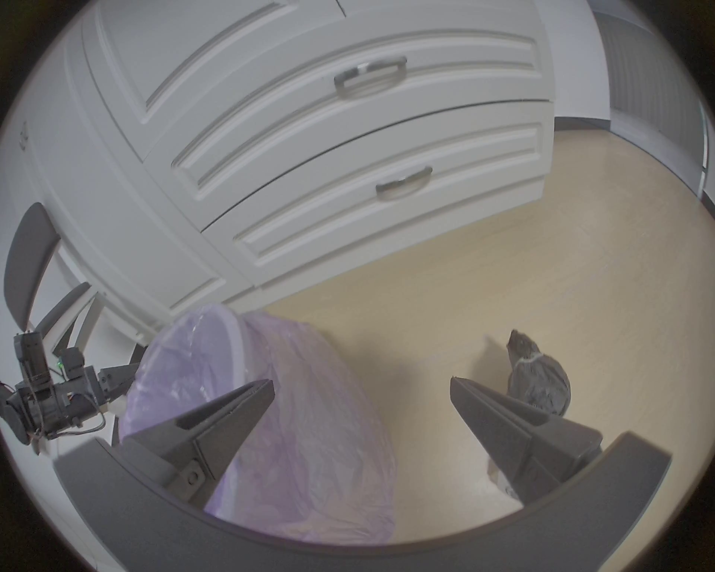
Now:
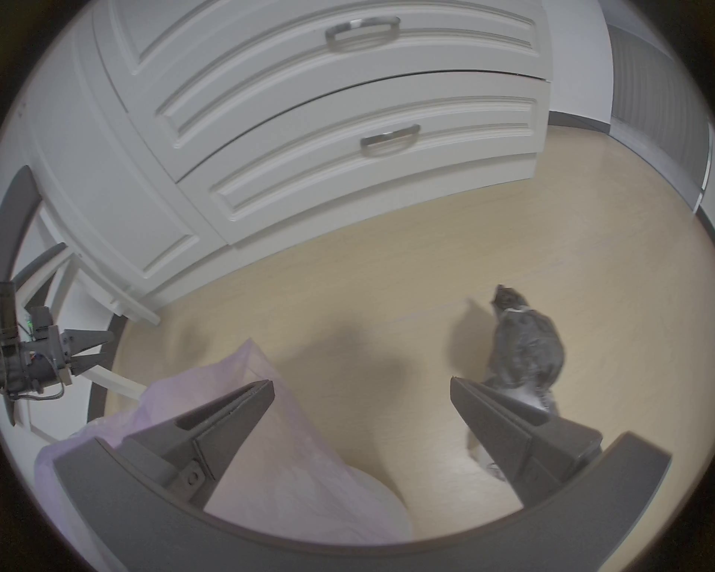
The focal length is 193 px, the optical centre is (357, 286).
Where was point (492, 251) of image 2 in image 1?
[507, 284]
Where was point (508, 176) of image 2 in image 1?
[518, 200]
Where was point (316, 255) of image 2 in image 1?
[339, 294]
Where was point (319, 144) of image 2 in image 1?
[337, 193]
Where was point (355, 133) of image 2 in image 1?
[371, 180]
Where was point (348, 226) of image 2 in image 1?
[367, 264]
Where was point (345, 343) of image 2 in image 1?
[374, 382]
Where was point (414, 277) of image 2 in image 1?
[434, 317]
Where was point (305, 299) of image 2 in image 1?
[333, 339]
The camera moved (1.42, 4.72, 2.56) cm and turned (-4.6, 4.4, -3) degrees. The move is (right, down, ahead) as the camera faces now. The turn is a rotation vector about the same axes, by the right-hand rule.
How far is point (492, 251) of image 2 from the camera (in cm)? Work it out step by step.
Match in image 1: (507, 284)
Lens distortion: too large to triangulate
Depth ≈ 29.3 cm
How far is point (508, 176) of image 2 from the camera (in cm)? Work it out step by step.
Match in image 1: (518, 200)
Lens distortion: too large to triangulate
Depth ≈ 36.4 cm
